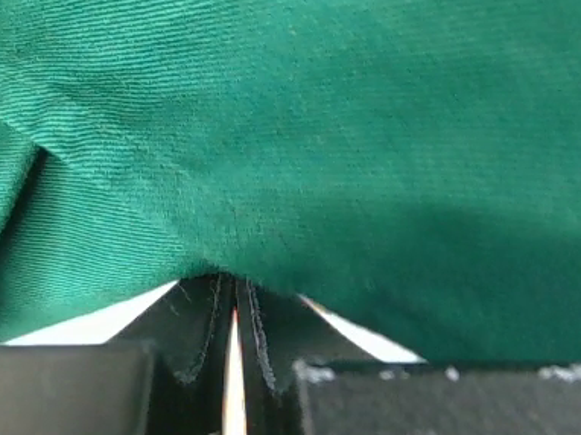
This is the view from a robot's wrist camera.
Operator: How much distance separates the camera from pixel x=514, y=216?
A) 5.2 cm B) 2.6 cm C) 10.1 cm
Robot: C
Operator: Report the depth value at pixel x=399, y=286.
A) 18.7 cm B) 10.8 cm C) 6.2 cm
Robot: B
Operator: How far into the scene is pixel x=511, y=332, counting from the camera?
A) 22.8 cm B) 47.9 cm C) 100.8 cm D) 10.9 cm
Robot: D
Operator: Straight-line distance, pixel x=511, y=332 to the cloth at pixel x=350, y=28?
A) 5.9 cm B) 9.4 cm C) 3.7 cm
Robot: A
